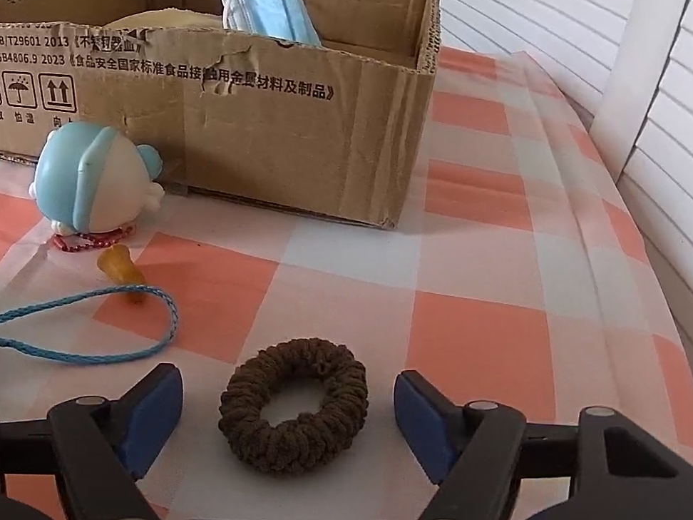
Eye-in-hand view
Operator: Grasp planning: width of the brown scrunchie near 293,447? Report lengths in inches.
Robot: 1.8
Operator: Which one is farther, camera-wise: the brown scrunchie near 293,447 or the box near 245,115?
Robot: box
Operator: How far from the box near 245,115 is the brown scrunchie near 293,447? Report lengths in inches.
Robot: 5.3
